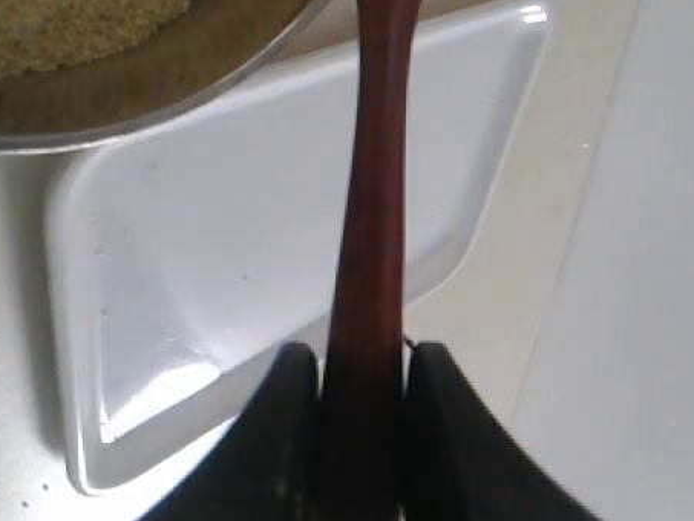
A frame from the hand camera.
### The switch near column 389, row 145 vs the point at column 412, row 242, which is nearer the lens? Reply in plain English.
The camera can't see the switch from here.

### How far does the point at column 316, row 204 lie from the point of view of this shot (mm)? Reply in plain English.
The depth of the point at column 316, row 204 is 332 mm.

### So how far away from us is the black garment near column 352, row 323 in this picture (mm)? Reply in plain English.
The camera can't see the black garment from here.

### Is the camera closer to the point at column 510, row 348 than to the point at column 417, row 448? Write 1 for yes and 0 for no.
0

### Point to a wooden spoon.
column 373, row 169

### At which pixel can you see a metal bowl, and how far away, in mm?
column 186, row 63, 157 mm

